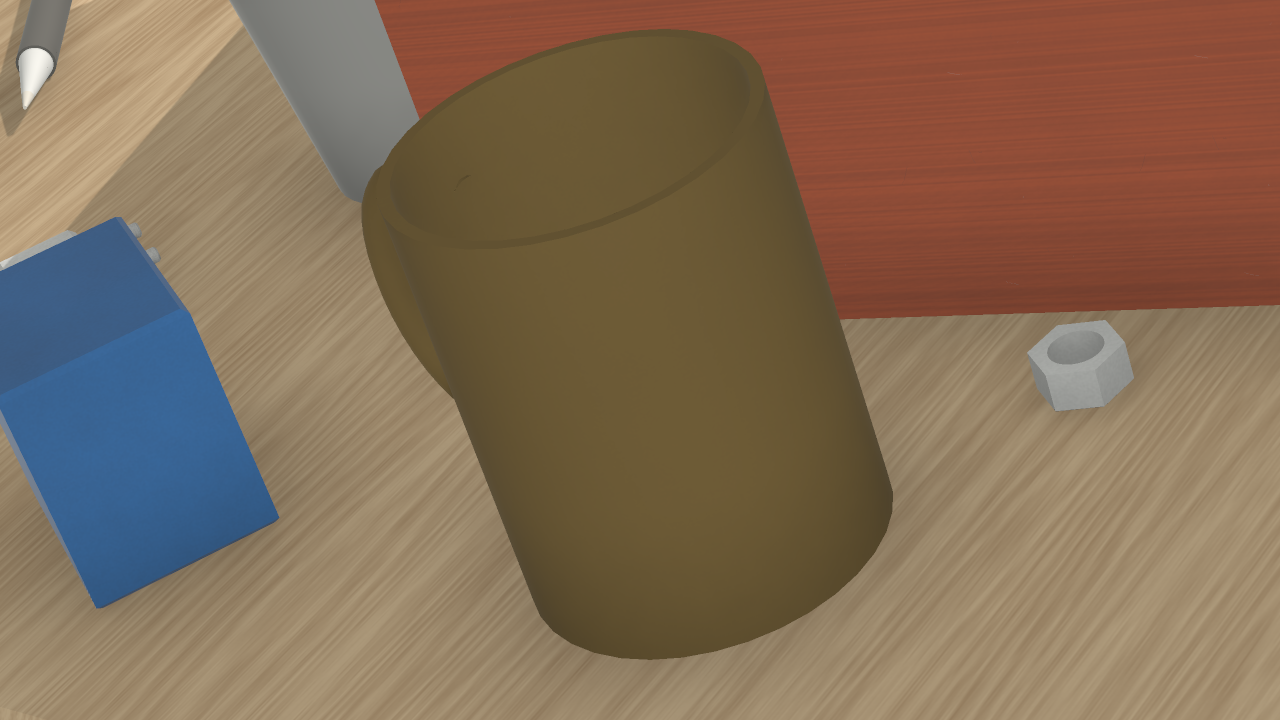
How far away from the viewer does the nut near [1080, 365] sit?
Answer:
28.3 inches
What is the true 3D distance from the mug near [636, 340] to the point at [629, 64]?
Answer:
3.2 inches
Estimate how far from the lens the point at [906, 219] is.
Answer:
29.8 inches
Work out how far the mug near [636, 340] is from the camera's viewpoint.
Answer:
25.5 inches
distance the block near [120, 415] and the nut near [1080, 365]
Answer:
8.6 inches
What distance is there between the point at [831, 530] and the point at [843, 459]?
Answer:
0.6 inches
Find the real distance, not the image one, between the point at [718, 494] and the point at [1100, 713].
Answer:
3.6 inches
